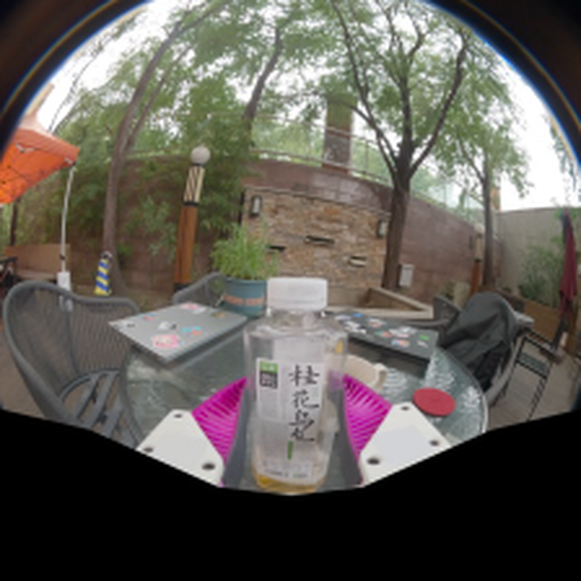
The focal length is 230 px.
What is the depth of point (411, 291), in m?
3.739
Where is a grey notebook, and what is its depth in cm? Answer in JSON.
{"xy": [167, 333], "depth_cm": 41.4}
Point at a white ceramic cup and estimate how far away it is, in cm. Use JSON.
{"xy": [374, 377], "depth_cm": 25.9}
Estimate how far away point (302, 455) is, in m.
0.105
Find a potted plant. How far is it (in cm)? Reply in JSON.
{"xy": [247, 260], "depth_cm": 64.2}
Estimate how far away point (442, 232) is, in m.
3.680
